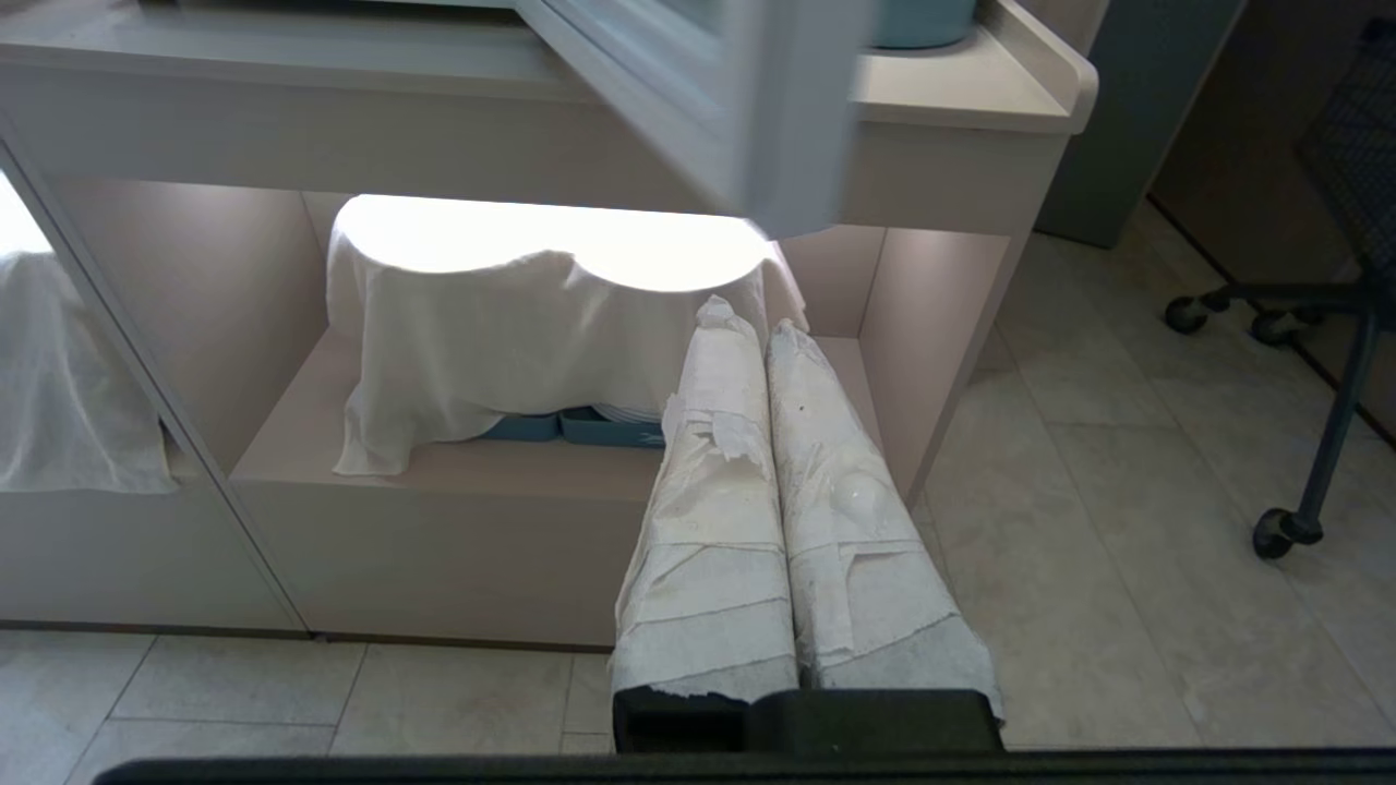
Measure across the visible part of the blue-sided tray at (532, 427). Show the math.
True size ≈ 8.8 cm
Endpoints: (489, 430), (558, 426)
Size in the image = √((558 − 489)² + (430 − 426)²) = 69 px
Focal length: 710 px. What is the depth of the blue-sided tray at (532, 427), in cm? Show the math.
Depth = focal length × true size ÷ size in the image = 710 × 8.8 ÷ 69 = 90.6 cm
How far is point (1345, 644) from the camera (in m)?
1.263
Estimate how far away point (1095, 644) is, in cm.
122.1
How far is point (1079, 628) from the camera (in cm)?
124.1
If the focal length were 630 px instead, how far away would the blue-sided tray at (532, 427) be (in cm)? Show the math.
Depth = focal length × true size ÷ size in the image = 630 × 8.8 ÷ 69 = 80.3 cm
